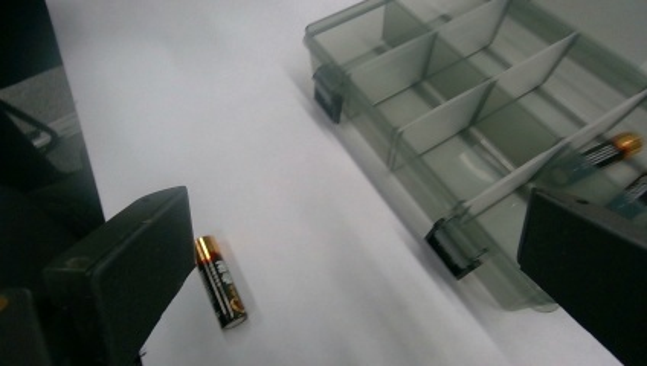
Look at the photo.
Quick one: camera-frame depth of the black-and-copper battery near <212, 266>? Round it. Roughly 17 centimetres.
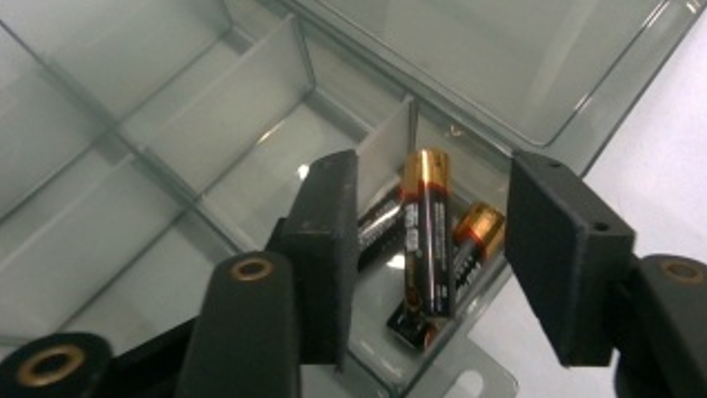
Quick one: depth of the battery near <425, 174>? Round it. Roughly 14 centimetres.
